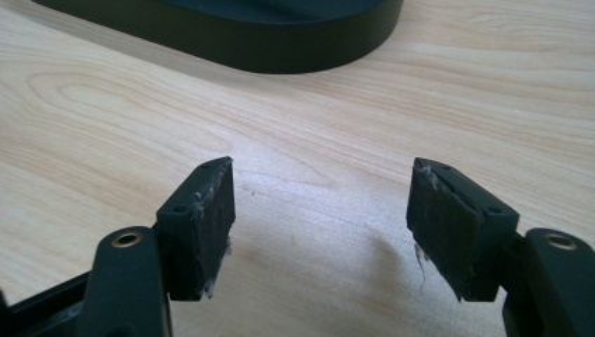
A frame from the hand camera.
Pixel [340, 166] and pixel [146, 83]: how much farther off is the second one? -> 2.9 cm
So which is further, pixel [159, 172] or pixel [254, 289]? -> Pixel [159, 172]
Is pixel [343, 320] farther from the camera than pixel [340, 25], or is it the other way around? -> Pixel [340, 25]
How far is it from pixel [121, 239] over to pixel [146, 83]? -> 12.3 cm
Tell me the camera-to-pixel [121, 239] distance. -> 6.4 cm
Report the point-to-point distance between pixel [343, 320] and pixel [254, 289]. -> 3.1 cm
